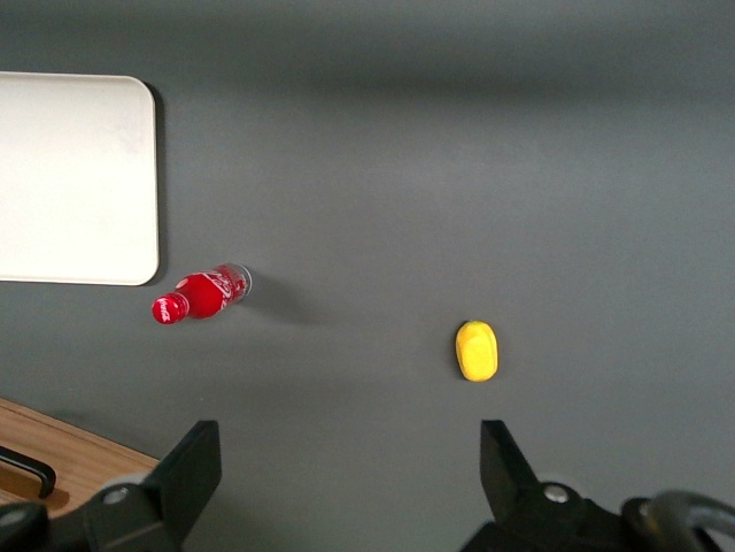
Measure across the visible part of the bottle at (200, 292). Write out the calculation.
Physical size: about 5.1 cm
Opposite edges: (194, 273), (208, 316)
Apparent size = sqrt((208 - 194)^2 + (316 - 273)^2) = 45 px
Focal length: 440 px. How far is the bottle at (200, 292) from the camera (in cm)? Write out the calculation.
Distance from the camera = focal length * physical size / apparent size = 440 * 5.1 / 45 = 49.9 cm
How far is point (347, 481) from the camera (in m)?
0.629
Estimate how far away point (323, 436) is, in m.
0.621
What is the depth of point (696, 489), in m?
0.627
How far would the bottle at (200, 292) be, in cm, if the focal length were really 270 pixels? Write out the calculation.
Distance from the camera = focal length * physical size / apparent size = 270 * 5.1 / 45 = 30.6 cm
